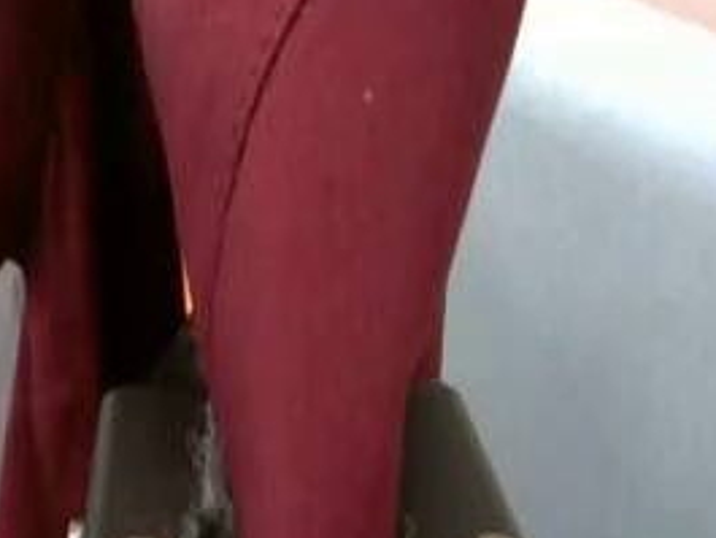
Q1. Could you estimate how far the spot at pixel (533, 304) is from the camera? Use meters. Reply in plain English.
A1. Roughly 0.702 meters.

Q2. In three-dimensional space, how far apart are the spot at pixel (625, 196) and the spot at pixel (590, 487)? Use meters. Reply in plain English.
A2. I get 0.182 meters.

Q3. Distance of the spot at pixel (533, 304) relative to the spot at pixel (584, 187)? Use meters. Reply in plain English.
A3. 0.079 meters

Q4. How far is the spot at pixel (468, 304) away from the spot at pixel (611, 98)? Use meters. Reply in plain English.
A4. Looks like 0.155 meters.

